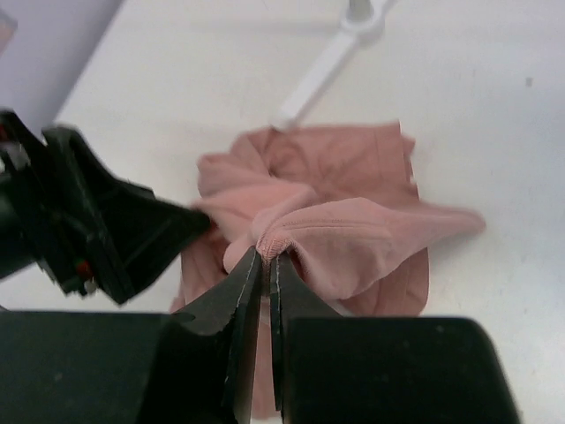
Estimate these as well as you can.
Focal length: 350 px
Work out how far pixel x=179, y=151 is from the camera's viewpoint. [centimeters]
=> Depth: 51.2 centimeters.
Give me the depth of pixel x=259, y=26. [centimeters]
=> It's 54.7 centimeters away.
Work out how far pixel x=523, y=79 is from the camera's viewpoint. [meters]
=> It's about 0.382 meters away.
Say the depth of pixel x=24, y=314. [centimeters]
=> Pixel x=24, y=314 sits about 3.4 centimeters away.
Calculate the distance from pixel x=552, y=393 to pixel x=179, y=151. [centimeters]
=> Roughly 50.3 centimeters in a straight line.
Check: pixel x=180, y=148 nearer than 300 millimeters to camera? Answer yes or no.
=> No.
